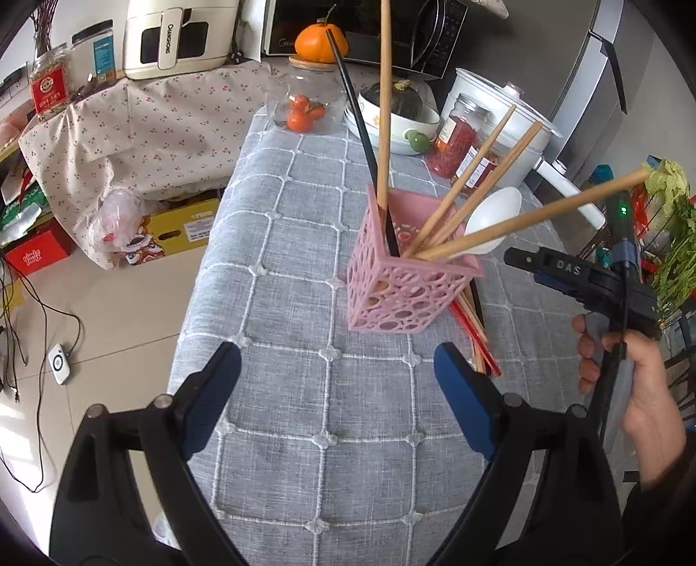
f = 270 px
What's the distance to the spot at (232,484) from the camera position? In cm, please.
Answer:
13.1 cm
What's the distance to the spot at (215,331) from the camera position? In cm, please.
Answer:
19.6 cm
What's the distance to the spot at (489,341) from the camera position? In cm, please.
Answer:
24.2 cm
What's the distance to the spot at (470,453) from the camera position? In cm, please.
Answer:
17.0 cm
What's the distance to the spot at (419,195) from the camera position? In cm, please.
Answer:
19.3 cm
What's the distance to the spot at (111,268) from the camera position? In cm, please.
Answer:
48.8 cm
